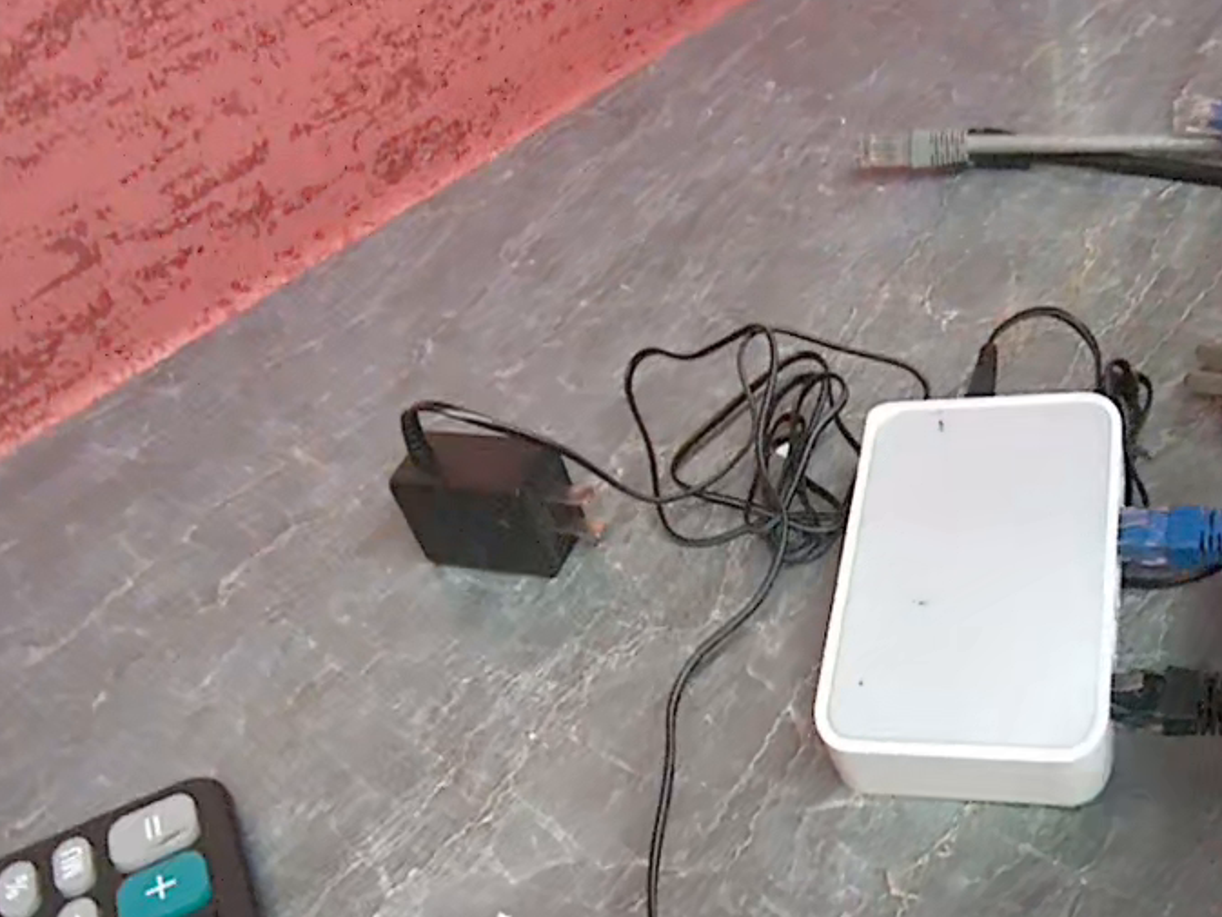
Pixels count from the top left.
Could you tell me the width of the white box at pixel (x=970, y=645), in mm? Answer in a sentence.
In reality, the white box at pixel (x=970, y=645) is 70 mm wide.
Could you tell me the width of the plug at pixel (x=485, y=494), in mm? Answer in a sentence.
In reality, the plug at pixel (x=485, y=494) is 41 mm wide.
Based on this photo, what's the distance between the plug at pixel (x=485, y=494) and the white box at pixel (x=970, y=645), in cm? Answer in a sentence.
Measured in 3D, the distance from the plug at pixel (x=485, y=494) to the white box at pixel (x=970, y=645) is 15.8 cm.
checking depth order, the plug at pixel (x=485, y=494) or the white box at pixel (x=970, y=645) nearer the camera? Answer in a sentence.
Checking the plug at pixel (x=485, y=494) against the white box at pixel (x=970, y=645), the one with less depth is the white box.
